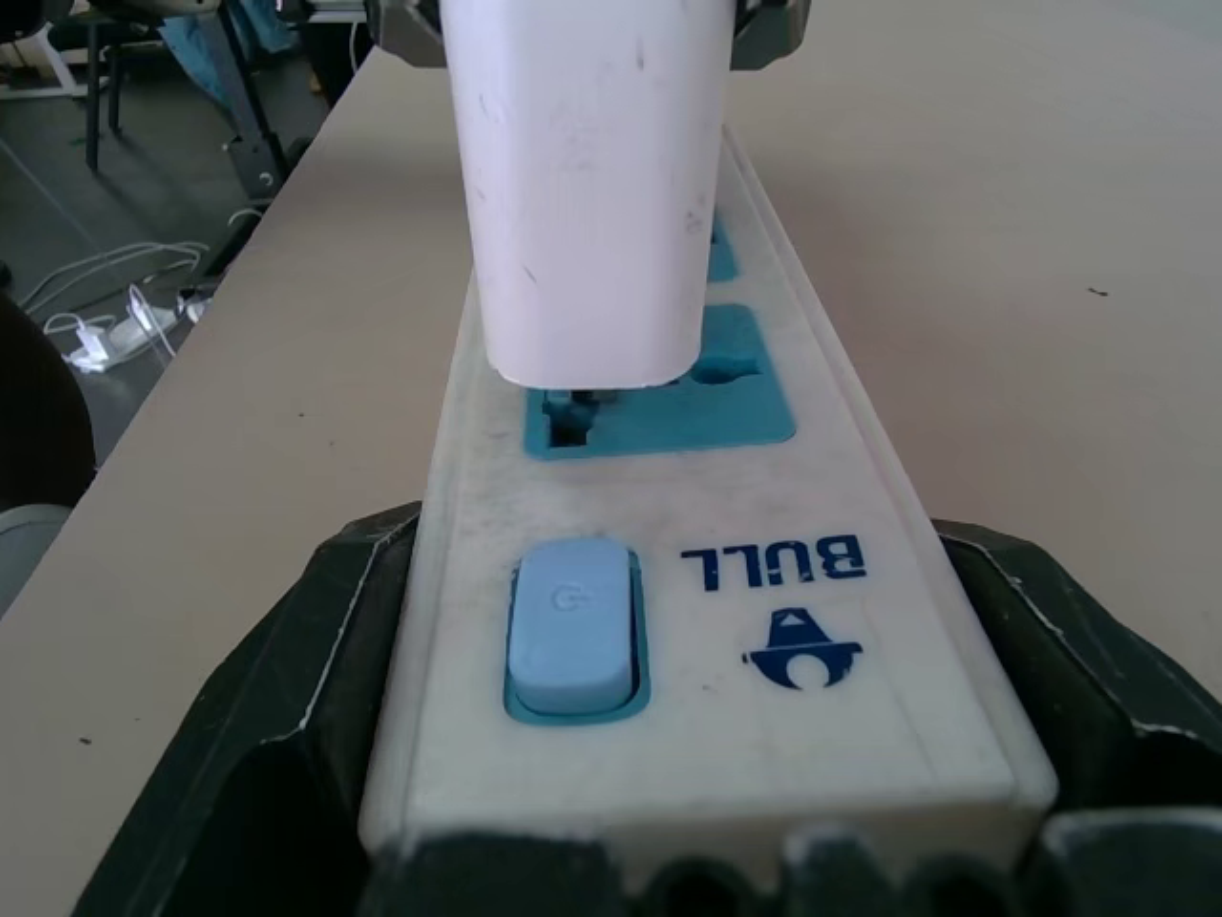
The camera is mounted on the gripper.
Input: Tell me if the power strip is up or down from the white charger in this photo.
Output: down
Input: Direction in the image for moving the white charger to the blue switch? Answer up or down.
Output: down
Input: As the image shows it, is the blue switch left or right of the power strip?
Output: left
